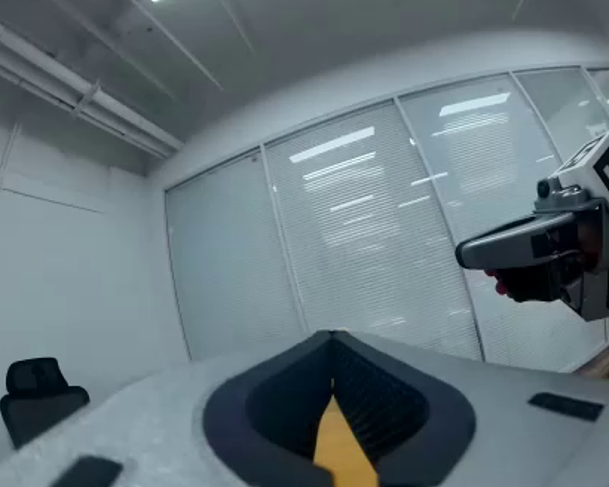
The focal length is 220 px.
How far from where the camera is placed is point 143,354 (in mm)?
1551

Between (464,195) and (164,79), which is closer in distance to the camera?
(464,195)

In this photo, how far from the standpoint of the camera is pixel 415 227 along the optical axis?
1299 millimetres

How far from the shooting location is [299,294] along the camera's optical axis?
1.503m

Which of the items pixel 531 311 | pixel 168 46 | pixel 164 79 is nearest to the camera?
pixel 531 311

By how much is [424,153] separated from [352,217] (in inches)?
25.89

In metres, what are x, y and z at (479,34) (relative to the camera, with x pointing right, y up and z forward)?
(1.518, 1.846, 1.134)

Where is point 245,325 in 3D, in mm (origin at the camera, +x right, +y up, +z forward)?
(-435, -609, 1612)

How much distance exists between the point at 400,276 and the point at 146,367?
204.0 centimetres

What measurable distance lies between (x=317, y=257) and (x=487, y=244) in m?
1.334

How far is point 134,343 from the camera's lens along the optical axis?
151.4 centimetres

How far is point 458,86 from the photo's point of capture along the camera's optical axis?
1.219 m

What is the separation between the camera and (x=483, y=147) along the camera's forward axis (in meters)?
1.166

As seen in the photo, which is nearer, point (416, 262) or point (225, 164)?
point (416, 262)

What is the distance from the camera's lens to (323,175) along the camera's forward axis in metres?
1.500

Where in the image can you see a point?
[333, 336]

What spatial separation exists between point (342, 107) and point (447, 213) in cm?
107.3

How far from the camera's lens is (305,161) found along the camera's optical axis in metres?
1.547
